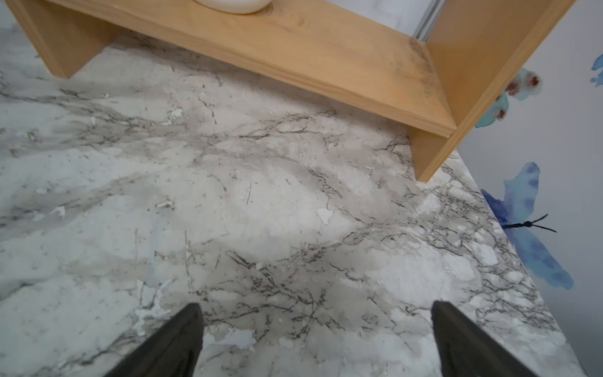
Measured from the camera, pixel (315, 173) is 0.24 m away.
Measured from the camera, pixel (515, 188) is 0.31 m away.
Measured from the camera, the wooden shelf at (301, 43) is 0.21 m away.
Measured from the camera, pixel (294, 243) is 0.19 m away.
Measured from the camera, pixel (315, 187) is 0.23 m away.
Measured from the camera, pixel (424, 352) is 0.18 m away.
